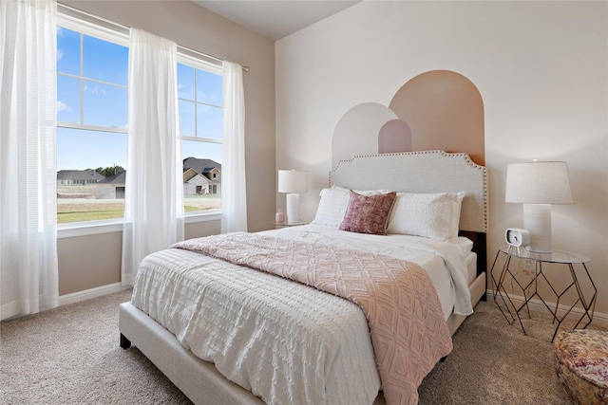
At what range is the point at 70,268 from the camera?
104 inches

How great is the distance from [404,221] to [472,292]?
734 millimetres

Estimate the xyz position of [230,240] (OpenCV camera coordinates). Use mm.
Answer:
(-519, 268, 2117)

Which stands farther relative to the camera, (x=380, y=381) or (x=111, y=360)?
(x=111, y=360)

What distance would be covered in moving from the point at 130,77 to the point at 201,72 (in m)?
0.96

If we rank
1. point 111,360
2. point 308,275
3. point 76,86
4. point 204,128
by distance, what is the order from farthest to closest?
point 204,128 → point 76,86 → point 111,360 → point 308,275

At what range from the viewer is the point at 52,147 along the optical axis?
2424 millimetres

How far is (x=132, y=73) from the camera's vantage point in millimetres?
2848

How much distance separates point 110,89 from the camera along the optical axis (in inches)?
115

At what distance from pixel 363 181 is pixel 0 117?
10.1 feet

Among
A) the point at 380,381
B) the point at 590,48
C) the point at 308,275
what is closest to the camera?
the point at 380,381

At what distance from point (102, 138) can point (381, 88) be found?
2856 mm

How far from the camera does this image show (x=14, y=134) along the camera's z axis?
2248mm

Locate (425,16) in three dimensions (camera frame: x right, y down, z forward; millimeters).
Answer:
(1163, -1788, 2885)

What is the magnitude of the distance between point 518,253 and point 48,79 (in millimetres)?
3792

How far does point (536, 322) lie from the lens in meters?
2.24

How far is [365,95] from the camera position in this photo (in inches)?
132

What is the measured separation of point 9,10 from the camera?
222cm

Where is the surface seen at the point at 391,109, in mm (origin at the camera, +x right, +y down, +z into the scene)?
(926, -981, 3166)

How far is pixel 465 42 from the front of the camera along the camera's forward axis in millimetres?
2676

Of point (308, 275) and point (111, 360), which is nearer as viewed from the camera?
point (308, 275)

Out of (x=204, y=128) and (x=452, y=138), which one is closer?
(x=452, y=138)

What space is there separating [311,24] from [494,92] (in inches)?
93.1
